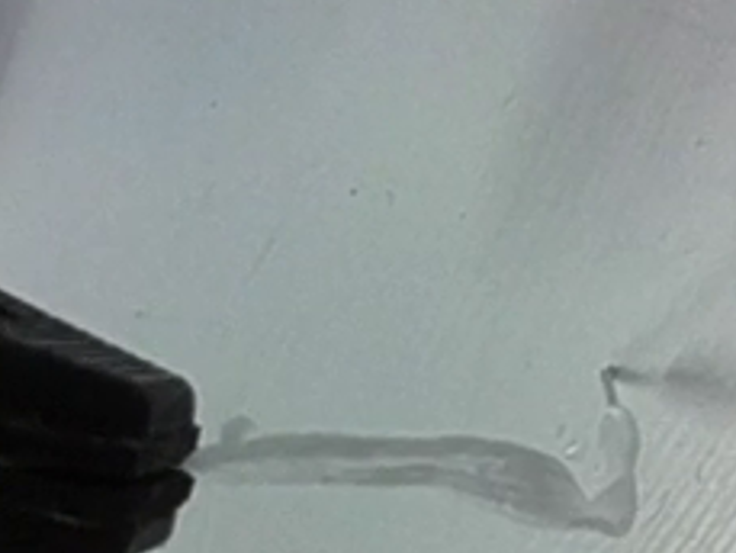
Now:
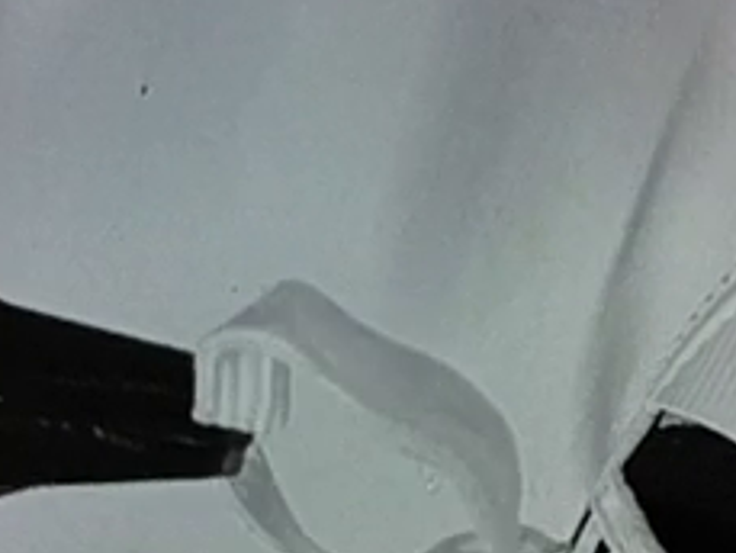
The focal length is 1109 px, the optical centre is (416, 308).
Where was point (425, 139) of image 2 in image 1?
[616, 49]
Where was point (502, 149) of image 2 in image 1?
[714, 73]
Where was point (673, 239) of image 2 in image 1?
out of view
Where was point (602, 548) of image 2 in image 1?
out of view
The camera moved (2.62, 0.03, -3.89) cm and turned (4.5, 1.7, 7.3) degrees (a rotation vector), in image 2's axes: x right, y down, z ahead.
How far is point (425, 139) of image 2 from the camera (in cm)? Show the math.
In image 1: (616, 49)
Lens distortion: too large to triangulate
Depth ≈ 26.4 cm
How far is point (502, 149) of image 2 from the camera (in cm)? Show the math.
In image 1: (714, 73)
Lens distortion: too large to triangulate
Depth ≈ 24.6 cm
